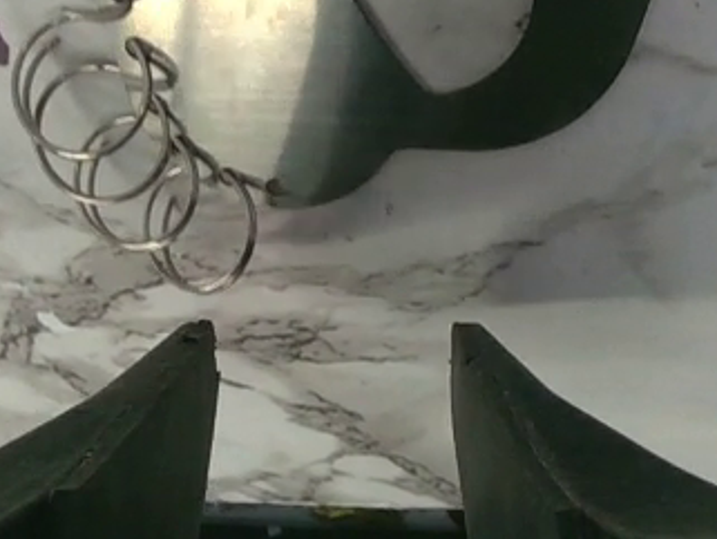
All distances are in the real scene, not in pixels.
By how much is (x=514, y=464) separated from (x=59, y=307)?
0.138 m

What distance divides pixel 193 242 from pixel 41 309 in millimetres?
53

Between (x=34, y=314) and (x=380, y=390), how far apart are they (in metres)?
0.082

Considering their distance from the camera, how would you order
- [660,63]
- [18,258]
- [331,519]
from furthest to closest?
[331,519] > [18,258] > [660,63]

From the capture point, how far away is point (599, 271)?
14.6 centimetres

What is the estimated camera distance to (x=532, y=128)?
0.129 metres

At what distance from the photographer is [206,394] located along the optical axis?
0.454 ft

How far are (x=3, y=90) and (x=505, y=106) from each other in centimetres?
8.9

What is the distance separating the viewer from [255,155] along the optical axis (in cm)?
14.8

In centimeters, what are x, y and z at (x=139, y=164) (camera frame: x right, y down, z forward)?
(-3.9, -1.9, 15.8)

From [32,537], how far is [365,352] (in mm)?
112

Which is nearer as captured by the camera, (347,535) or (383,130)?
(383,130)

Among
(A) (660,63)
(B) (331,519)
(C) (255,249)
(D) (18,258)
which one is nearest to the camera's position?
(A) (660,63)

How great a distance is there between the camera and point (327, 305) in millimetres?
171

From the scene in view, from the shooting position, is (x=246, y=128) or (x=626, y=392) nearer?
(x=246, y=128)

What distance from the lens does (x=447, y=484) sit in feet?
0.673

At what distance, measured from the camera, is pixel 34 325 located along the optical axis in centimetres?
20.5

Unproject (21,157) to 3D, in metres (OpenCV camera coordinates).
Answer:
(-0.064, -0.021, 0.165)

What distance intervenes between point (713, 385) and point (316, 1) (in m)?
0.098

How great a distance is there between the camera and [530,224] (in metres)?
0.143

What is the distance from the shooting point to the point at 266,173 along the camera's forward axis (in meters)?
0.150

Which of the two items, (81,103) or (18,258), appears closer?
(81,103)

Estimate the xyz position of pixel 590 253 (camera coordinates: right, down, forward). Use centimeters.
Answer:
(3.8, -0.3, 14.4)
